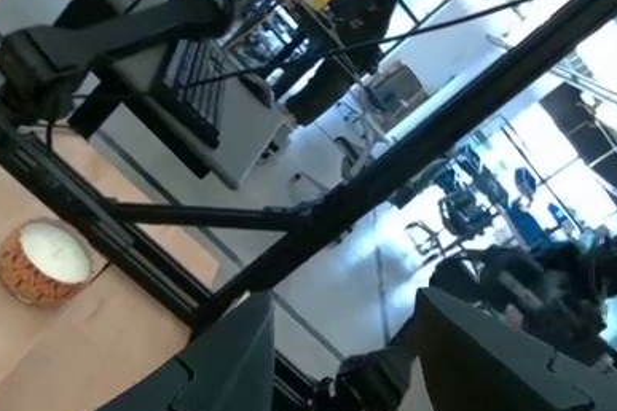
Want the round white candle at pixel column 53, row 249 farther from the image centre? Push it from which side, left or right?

Right.

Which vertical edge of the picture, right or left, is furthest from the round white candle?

Right.

